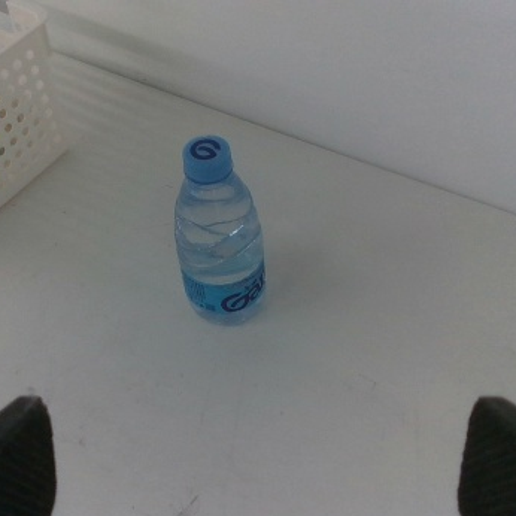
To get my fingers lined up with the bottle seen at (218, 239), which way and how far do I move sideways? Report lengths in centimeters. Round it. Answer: left 1 centimeter
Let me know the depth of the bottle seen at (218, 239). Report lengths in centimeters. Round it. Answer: 47 centimeters
